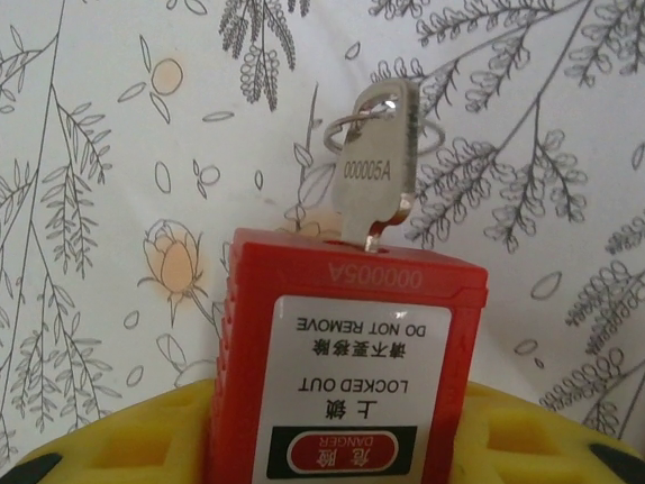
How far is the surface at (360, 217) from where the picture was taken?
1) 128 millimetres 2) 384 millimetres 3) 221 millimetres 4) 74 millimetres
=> 4)
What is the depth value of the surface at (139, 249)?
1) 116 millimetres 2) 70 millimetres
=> 1)
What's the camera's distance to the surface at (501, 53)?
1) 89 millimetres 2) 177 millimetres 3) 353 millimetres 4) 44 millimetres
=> 1)
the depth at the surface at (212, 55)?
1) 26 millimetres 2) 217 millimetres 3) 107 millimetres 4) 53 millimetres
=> 3)
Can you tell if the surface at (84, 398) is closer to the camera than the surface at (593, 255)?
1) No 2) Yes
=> 1)
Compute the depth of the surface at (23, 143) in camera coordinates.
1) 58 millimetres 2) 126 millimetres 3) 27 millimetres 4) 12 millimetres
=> 2)
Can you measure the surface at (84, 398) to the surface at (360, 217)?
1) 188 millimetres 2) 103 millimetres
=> 2)
